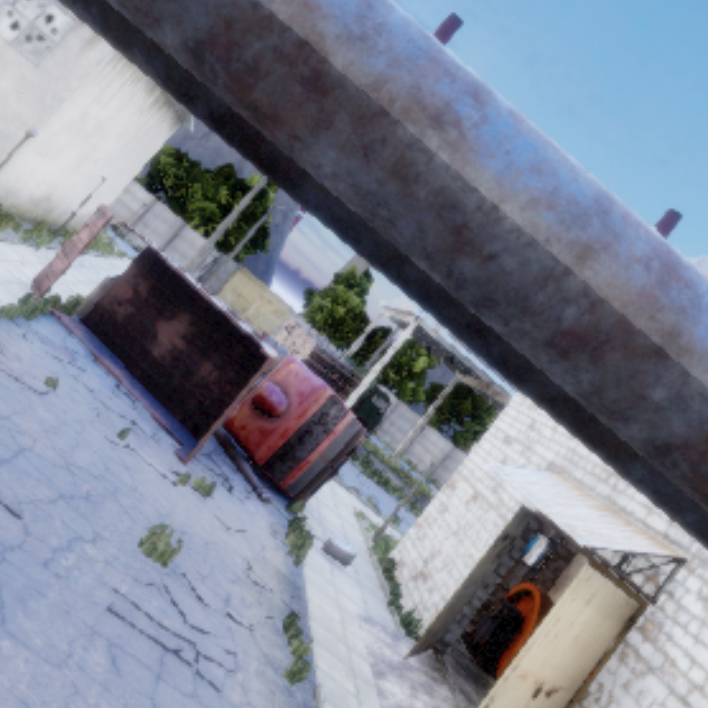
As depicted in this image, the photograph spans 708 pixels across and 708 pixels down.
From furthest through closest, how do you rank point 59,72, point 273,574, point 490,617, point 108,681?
1. point 59,72
2. point 490,617
3. point 273,574
4. point 108,681

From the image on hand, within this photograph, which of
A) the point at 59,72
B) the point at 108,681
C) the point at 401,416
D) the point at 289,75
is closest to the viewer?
the point at 289,75

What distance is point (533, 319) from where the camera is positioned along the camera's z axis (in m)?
2.44

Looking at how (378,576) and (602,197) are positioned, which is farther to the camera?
(378,576)

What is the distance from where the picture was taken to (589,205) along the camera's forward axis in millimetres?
2368

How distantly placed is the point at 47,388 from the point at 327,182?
15.2 m

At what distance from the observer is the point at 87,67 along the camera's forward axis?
86.6ft

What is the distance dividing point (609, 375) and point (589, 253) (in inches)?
15.1

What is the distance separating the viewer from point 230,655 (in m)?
12.4

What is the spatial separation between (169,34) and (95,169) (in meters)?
35.6

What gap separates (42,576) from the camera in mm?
10402

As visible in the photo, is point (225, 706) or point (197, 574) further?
point (197, 574)

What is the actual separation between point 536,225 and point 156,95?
35466mm

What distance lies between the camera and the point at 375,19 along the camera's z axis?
2.25 m

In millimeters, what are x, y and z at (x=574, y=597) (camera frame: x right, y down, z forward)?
(3249, 3463, 12503)

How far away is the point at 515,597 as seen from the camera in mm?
23822

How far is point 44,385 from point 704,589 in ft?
40.7

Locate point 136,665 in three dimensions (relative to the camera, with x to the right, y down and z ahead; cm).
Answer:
(-255, 358, 1030)

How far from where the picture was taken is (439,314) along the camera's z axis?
3555mm

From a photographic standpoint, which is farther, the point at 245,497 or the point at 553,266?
the point at 245,497

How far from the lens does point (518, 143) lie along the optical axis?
2329mm

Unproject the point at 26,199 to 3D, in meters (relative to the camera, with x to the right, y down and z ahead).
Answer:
(-12.45, -6.03, 30.85)

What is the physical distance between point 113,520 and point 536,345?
11954mm
